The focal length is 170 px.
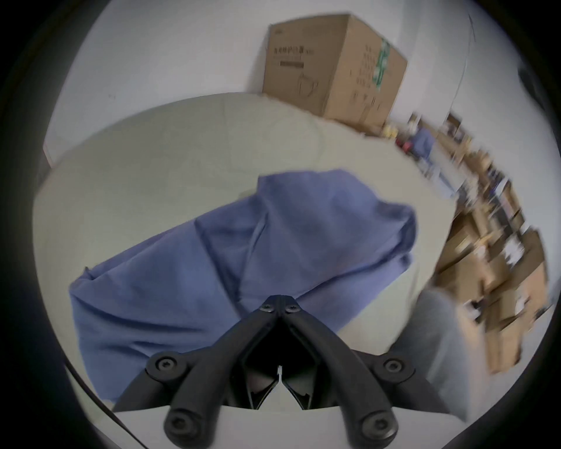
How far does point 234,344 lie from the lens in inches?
2.28

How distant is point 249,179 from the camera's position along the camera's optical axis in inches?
9.83

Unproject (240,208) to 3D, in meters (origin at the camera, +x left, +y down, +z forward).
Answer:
(0.048, -0.019, 0.192)

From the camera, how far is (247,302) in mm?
138

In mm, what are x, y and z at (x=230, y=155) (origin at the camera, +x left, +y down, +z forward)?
(94, -130, 282)

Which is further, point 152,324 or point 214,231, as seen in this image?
point 214,231

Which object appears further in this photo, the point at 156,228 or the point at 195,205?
the point at 195,205

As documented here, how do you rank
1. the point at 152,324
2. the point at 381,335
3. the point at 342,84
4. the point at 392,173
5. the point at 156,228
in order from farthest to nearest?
the point at 342,84 > the point at 392,173 > the point at 156,228 > the point at 381,335 > the point at 152,324

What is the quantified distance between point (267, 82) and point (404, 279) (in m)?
1.144

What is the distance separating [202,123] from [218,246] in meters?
0.393

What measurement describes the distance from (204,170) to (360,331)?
315mm

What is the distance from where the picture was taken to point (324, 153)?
1.170 feet

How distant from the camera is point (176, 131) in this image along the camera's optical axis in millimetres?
327

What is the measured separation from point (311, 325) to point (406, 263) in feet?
0.735

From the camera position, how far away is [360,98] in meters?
0.550

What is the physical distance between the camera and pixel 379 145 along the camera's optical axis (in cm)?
53.9

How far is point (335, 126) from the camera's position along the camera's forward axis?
537 mm

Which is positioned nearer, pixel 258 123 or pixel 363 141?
pixel 258 123

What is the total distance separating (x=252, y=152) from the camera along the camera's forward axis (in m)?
0.300

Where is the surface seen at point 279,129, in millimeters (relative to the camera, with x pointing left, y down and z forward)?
(5, -253, 396)

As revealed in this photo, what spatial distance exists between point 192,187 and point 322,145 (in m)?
0.321

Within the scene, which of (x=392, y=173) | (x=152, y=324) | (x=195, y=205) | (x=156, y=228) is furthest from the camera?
(x=392, y=173)

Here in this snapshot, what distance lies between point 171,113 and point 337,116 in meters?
0.670
